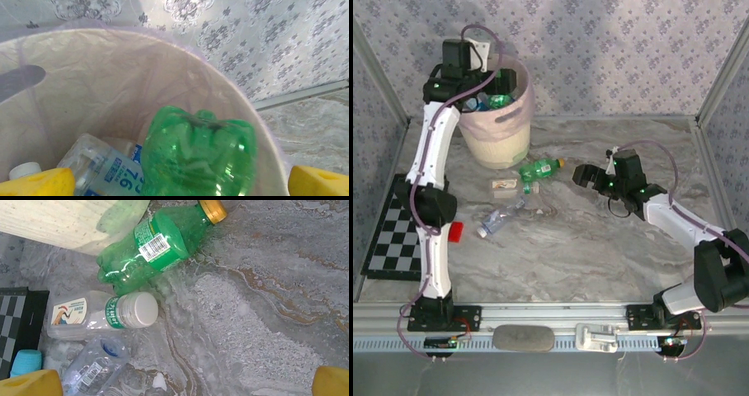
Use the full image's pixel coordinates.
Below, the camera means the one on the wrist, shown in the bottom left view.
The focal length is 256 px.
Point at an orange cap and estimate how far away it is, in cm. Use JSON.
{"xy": [213, 208], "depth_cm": 25.3}
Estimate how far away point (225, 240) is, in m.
0.272
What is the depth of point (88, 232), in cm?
34.3
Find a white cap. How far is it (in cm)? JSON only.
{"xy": [145, 309], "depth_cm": 28.1}
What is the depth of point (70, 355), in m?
0.408
